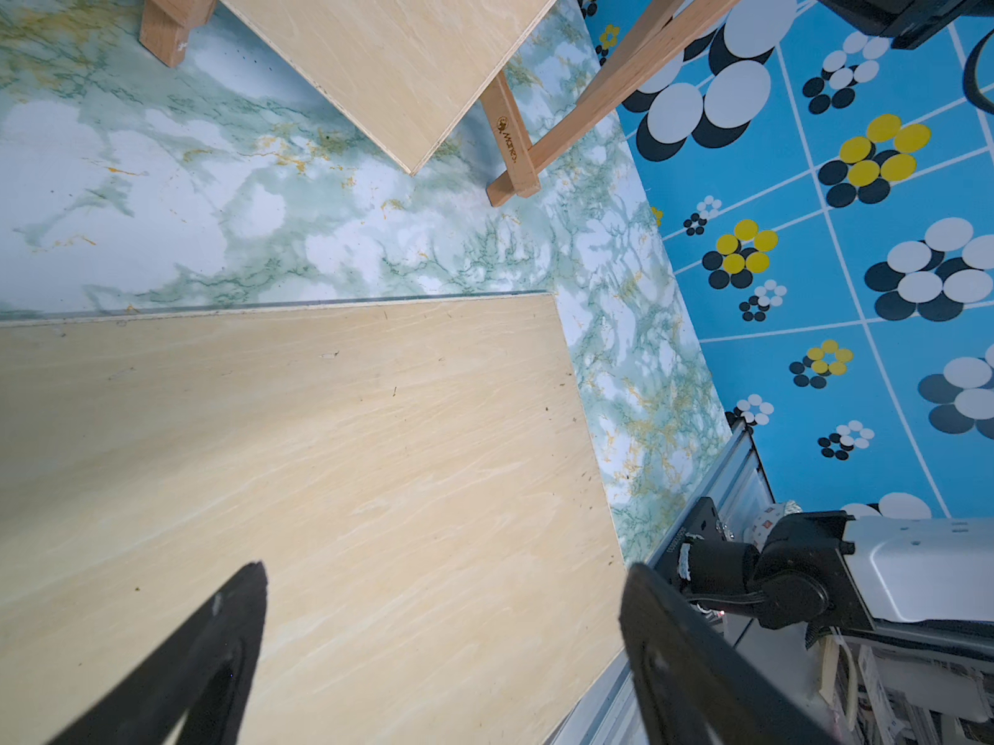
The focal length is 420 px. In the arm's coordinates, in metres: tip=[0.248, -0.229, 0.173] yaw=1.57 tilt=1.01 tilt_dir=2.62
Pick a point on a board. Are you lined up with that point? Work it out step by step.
Board: at (205, 483)
Going straight down, the gripper lands at: (245, 549)
Gap right in the image: about -0.024 m
Gap up in the image: about 0.029 m
Image right, in the arm's axes = (cos(yaw), sin(yaw)) = (cos(1.57), sin(1.57)) = (0.001, 1.000)
Image up, in the arm's axes = (-sin(yaw), cos(yaw)) = (-1.000, 0.001)
Move = gap right * image right + gap up * image up = -0.024 * (0.001, 1.000) + 0.029 * (-1.000, 0.001) = (-0.029, -0.024) m
Target = tip + move = (0.248, -0.229) + (-0.029, -0.024) = (0.219, -0.253) m
Distance to move = sqrt((-0.029)^2 + (-0.024)^2) = 0.038 m
Lined up (within 0.02 m)? 0.038 >= 0.02, so no
